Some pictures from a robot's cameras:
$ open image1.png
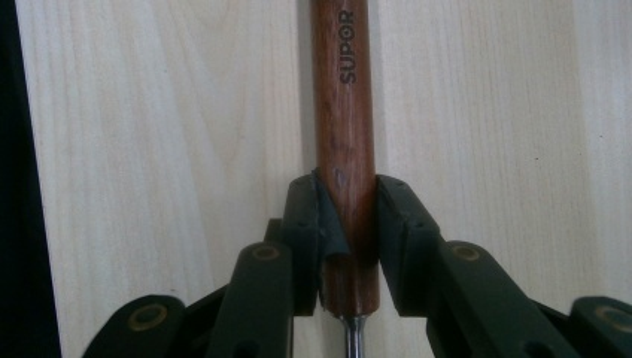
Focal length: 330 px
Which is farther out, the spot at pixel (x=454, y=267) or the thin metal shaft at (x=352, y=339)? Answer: the thin metal shaft at (x=352, y=339)
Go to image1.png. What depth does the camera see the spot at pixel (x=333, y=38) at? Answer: approx. 0.085 m
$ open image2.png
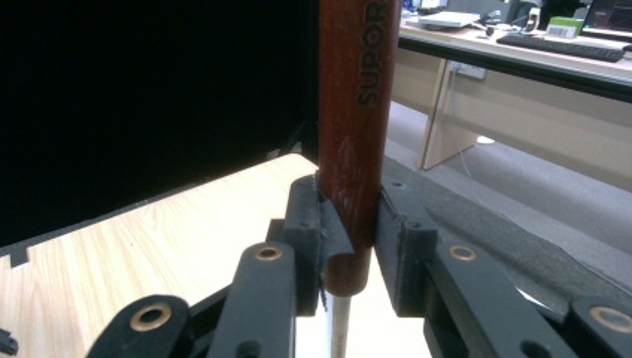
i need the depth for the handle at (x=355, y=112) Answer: approx. 0.079 m
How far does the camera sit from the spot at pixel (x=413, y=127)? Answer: approx. 2.334 m
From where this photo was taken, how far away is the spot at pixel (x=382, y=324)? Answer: approx. 0.424 m
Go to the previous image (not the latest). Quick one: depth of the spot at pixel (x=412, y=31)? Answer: approx. 0.115 m
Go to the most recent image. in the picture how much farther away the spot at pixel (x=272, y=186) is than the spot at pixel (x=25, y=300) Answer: approx. 0.235 m
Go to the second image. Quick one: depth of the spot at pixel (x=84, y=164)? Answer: approx. 0.823 m
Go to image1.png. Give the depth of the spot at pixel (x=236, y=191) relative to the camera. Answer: approx. 0.114 m
